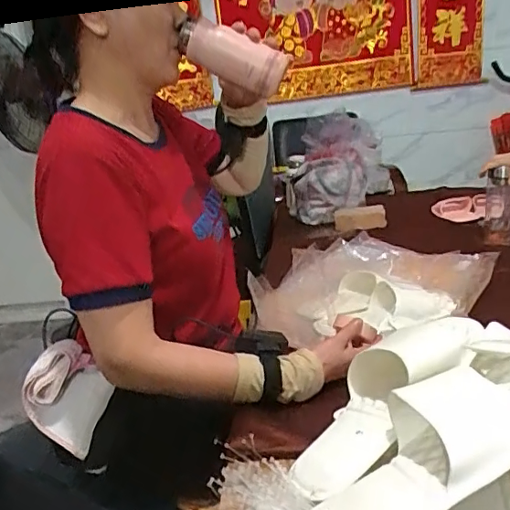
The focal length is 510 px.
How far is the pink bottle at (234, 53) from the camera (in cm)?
71.3
